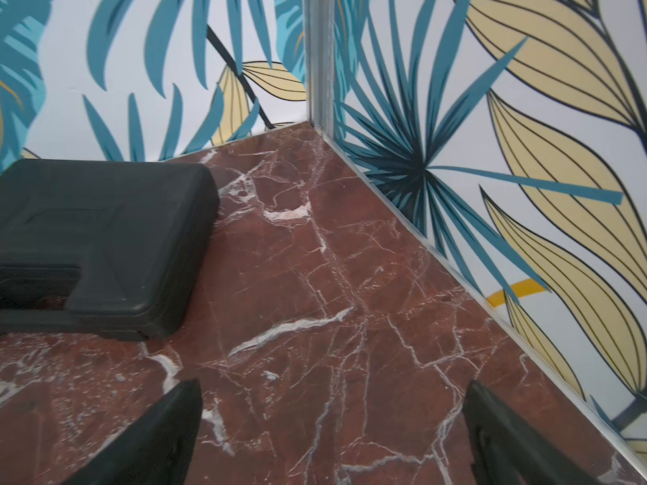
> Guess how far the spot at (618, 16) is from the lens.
~16.9 centimetres
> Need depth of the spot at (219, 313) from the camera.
~28.8 centimetres
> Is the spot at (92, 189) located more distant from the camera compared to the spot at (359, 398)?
yes
